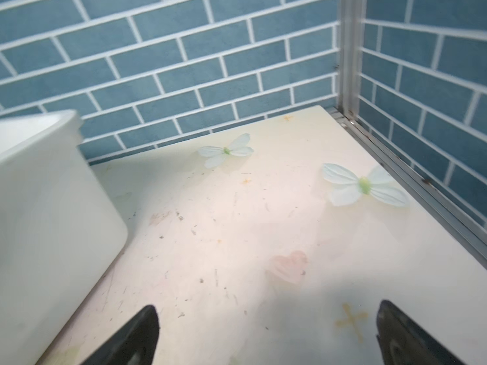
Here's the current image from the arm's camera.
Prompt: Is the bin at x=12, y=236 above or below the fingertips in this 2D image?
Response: above

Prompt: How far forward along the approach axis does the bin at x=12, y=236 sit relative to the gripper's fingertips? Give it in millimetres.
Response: 69 mm

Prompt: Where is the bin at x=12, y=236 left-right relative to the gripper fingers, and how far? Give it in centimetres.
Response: left: 18.2 cm

